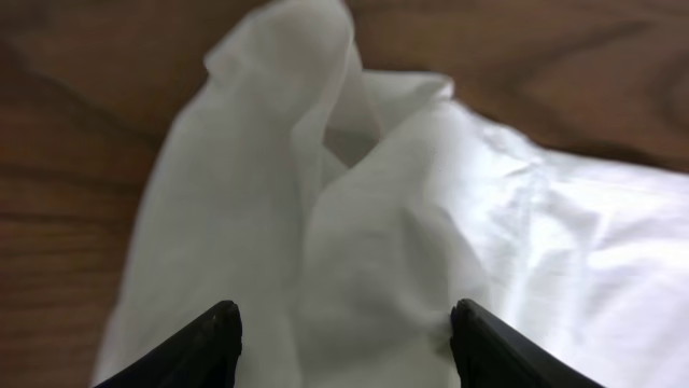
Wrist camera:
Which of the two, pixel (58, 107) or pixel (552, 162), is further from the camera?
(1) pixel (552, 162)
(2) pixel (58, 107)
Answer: (1)
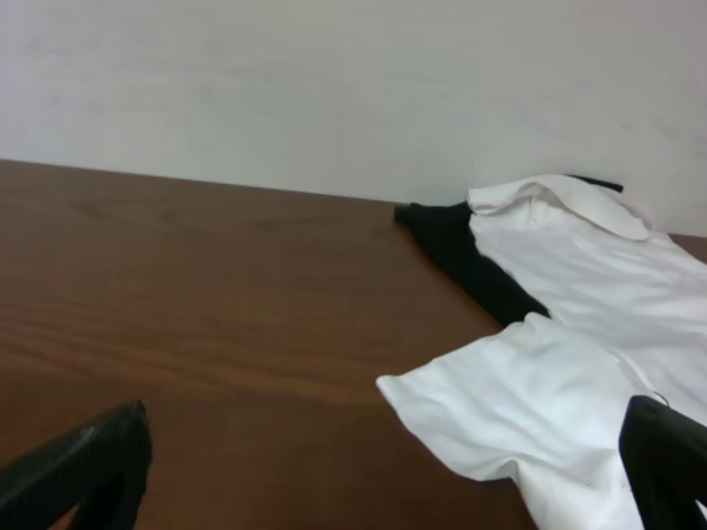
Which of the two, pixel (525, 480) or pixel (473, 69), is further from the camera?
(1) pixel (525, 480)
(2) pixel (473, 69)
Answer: (2)
